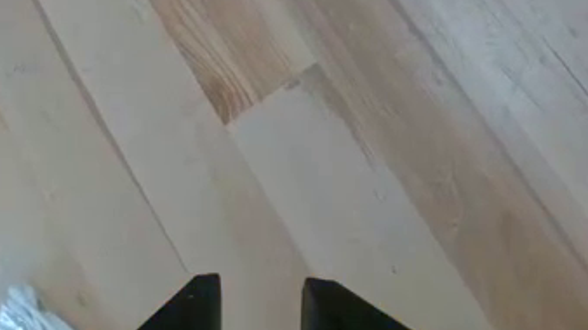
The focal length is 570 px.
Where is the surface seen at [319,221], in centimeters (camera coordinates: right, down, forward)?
(0.9, 2.1, 21.5)

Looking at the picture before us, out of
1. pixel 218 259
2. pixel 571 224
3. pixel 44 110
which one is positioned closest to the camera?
pixel 571 224

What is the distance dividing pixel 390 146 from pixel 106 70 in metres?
0.122

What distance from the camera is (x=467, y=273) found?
204 millimetres

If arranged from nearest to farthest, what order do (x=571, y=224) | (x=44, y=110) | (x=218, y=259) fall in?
1. (x=571, y=224)
2. (x=218, y=259)
3. (x=44, y=110)

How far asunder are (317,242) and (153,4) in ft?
0.395

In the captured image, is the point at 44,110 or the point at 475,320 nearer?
the point at 475,320

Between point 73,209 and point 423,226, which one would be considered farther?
point 73,209

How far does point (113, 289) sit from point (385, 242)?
0.112m

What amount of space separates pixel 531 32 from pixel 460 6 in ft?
0.082

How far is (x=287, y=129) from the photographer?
0.724 ft

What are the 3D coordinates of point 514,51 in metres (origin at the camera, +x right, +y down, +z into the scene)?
(0.074, -0.039, 0.209)

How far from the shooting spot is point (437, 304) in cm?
20.5

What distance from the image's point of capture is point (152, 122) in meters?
0.232

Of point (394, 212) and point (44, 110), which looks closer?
point (394, 212)

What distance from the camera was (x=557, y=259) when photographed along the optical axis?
20.0 centimetres

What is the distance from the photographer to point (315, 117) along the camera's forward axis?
8.63 inches

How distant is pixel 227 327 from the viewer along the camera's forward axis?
0.218 metres

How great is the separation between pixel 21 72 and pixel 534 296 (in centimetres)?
22.7

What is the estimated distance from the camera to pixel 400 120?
0.213 meters

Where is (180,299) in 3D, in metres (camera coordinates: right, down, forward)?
(-0.018, 0.022, 0.089)

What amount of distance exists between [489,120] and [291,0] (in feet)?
0.280

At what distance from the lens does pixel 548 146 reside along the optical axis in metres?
0.204
